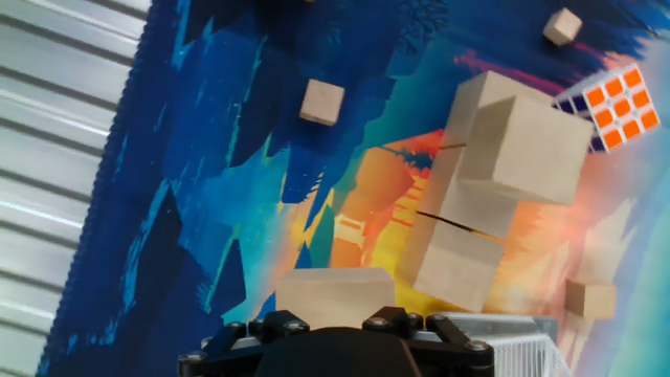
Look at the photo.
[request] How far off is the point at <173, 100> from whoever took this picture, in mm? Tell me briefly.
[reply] It's about 399 millimetres away.
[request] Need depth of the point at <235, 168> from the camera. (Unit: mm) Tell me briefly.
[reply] I'd say 408 millimetres.
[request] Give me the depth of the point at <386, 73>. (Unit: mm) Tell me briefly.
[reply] Depth: 422 millimetres.
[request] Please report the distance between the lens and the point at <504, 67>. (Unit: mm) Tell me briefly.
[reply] The camera is 436 millimetres from the point at <504, 67>.
